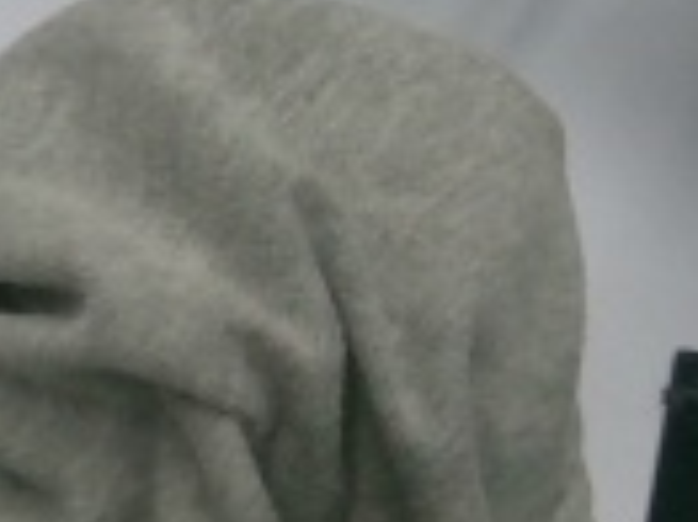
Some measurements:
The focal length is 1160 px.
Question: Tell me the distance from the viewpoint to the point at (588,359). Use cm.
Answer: 29.7 centimetres

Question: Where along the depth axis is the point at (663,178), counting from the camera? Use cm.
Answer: 34.6 centimetres

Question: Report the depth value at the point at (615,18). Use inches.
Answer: 15.4 inches

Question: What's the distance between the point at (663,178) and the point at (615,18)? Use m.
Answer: 0.069 metres

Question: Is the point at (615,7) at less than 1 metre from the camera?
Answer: Yes

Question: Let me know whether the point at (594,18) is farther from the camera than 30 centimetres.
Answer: Yes

